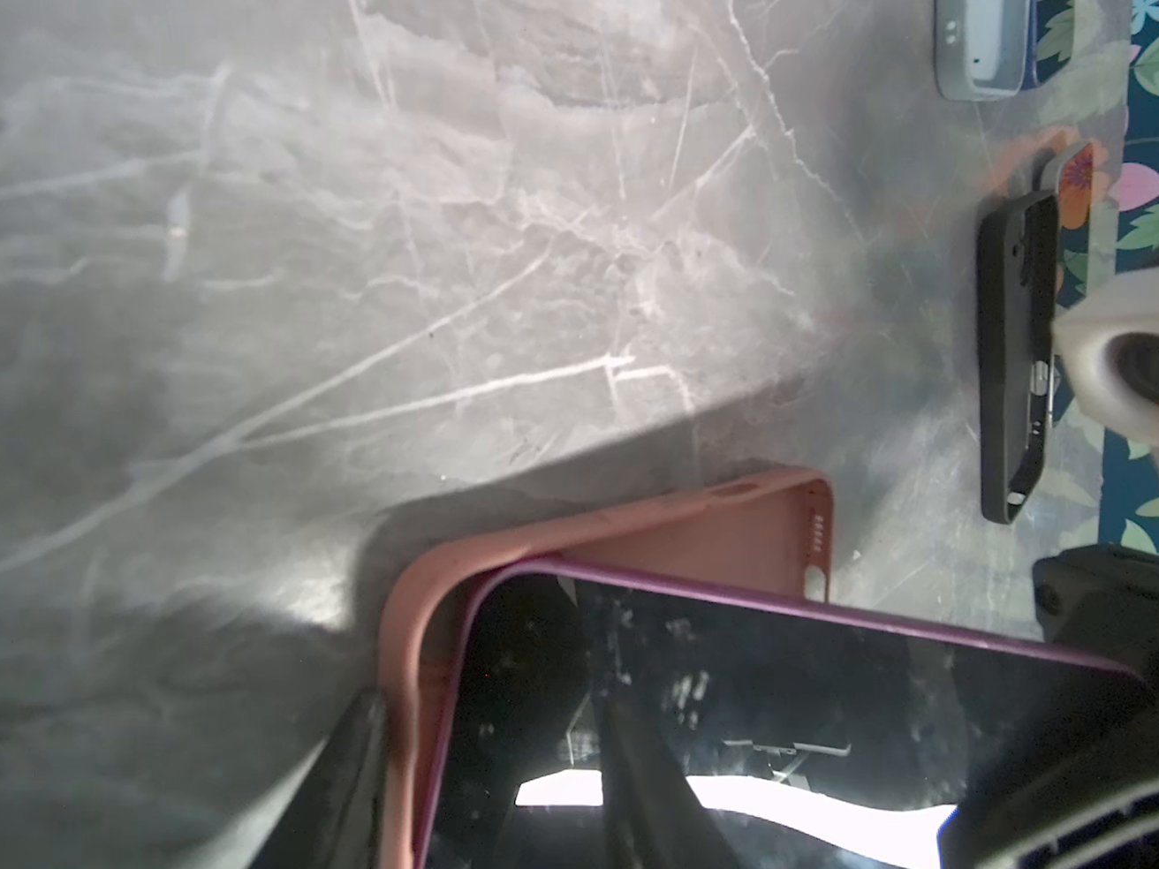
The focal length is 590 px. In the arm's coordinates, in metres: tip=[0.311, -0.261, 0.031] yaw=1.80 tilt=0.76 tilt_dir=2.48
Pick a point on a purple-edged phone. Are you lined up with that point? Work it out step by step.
Purple-edged phone: pixel (742, 698)
Going straight down, the gripper lands at: (467, 701)
Error right in the picture ≈ 0.053 m
Error up in the picture ≈ -0.008 m
Picture right, in the arm's axes = (cos(yaw), sin(yaw)) = (cos(1.80), sin(1.80)) = (-0.227, 0.974)
Picture up, in the arm's axes = (-sin(yaw), cos(yaw)) = (-0.974, -0.227)
Move = error right × picture right + error up × picture up = 0.053 × (-0.227, 0.974) + (-0.008) × (-0.974, -0.227) = (-0.004, 0.053) m
New position = tip + move = (0.311, -0.261) + (-0.004, 0.053) = (0.307, -0.208) m
Distance to move = √((-0.004)² + 0.053²) = 0.053 m
Lined up (within 0.02 m)? 0.053 ≥ 0.02, so no
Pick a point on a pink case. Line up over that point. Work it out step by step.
Pink case: pixel (677, 523)
Going straight down, the gripper lands at: (467, 701)
Error right in the picture ≈ 0.070 m
Error up in the picture ≈ 0.017 m
Picture right, in the arm's axes = (cos(yaw), sin(yaw)) = (cos(1.80), sin(1.80)) = (-0.227, 0.974)
Picture up, in the arm's axes = (-sin(yaw), cos(yaw)) = (-0.974, -0.227)
Move = error right × picture right + error up × picture up = 0.070 × (-0.227, 0.974) + 0.017 × (-0.974, -0.227) = (-0.032, 0.064) m
New position = tip + move = (0.311, -0.261) + (-0.032, 0.064) = (0.279, -0.197) m
Distance to move = √((-0.032)² + 0.064²) = 0.072 m
Lined up before moving (within 0.02 m)? 0.072 ≥ 0.02, so no
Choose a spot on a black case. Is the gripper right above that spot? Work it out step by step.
Black case: pixel (1011, 395)
Going straight down, the gripper lands at: (467, 701)
Error right in the picture ≈ 0.337 m
Error up in the picture ≈ 0.040 m
Picture right, in the arm's axes = (cos(yaw), sin(yaw)) = (cos(1.80), sin(1.80)) = (-0.227, 0.974)
Picture up, in the arm's axes = (-sin(yaw), cos(yaw)) = (-0.974, -0.227)
Move = error right × picture right + error up × picture up = 0.337 × (-0.227, 0.974) + 0.040 × (-0.974, -0.227) = (-0.115, 0.319) m
New position = tip + move = (0.311, -0.261) + (-0.115, 0.319) = (0.196, 0.058) m
Distance to move = √((-0.115)² + 0.319²) = 0.339 m
Lined up (within 0.02 m)? 0.339 ≥ 0.02, so no
